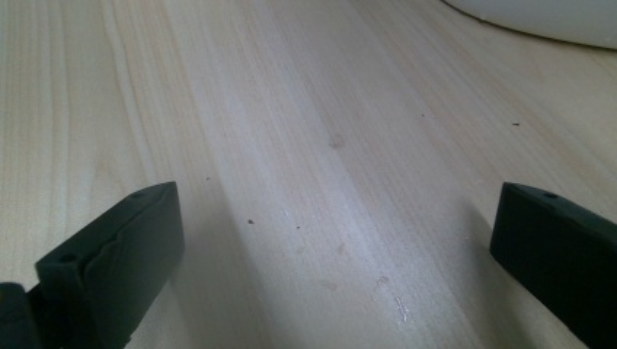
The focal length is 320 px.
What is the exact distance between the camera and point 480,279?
0.301 feet

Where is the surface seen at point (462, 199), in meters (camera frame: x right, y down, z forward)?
(0.050, 0.008, 0.103)

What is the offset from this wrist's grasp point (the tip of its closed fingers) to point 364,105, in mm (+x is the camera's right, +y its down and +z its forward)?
(13, -33, 9)

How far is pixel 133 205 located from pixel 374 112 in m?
0.087

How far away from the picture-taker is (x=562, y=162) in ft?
0.359

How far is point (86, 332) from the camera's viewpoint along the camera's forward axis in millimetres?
51

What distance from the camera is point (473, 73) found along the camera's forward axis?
0.421 ft

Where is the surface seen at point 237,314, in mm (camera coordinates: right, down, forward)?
(-19, 39, 88)

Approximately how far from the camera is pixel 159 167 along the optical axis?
0.109m

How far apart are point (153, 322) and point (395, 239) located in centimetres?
7.3

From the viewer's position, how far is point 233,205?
0.102 meters

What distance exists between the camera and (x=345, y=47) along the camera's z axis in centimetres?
13.5

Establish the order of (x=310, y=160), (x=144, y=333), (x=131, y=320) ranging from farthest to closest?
(x=310, y=160), (x=144, y=333), (x=131, y=320)

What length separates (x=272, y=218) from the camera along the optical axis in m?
0.100

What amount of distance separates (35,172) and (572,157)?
18.7 cm

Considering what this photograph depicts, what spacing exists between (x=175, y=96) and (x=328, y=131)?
0.202ft

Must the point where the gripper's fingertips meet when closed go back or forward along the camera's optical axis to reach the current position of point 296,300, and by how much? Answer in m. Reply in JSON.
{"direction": "back", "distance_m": 0.023}

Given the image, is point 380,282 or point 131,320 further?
point 380,282

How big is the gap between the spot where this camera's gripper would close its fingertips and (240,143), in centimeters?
3.7

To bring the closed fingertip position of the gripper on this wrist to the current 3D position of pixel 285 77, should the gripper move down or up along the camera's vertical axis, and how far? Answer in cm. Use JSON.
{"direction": "up", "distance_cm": 4.5}

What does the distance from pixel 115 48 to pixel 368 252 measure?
13.4cm

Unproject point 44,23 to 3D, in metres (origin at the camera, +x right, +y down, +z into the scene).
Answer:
(-0.120, -0.068, 0.143)

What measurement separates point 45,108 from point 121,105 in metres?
0.029

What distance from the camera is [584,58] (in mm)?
132

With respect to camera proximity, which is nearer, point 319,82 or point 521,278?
point 521,278

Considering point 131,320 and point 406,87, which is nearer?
point 131,320

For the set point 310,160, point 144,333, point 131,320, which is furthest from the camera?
point 310,160
